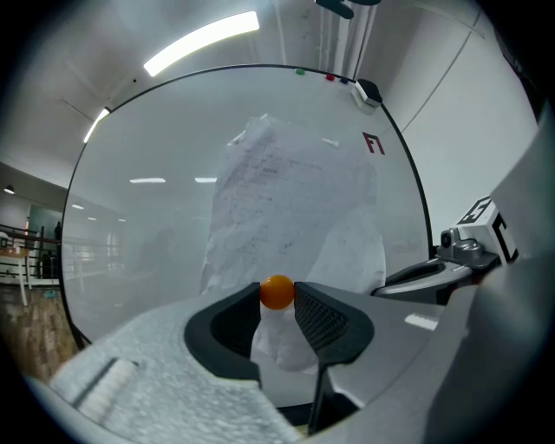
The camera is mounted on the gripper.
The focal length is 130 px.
Does the spot at (280, 205) fall at a range of less than 250 mm from the camera? Answer in JSON. -> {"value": true}
Does the gap between the lens and the small round orange magnet at pixel (277, 291) exceed 50 mm? Answer in JSON. -> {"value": true}
what is distance between the paper at pixel (286, 199) and the small round orange magnet at pixel (277, 291)
(in mm) Answer in JSON. -> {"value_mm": 118}
Need to know if the paper at pixel (286, 199) is further from the camera than the spot at (253, 101). Answer in JSON. -> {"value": false}
How far from the camera would you say the spot at (242, 216) is? (in mm) Answer in JSON. -> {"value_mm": 168}
Say the depth of the spot at (257, 118). (in mm) Answer in JSON. -> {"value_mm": 211}
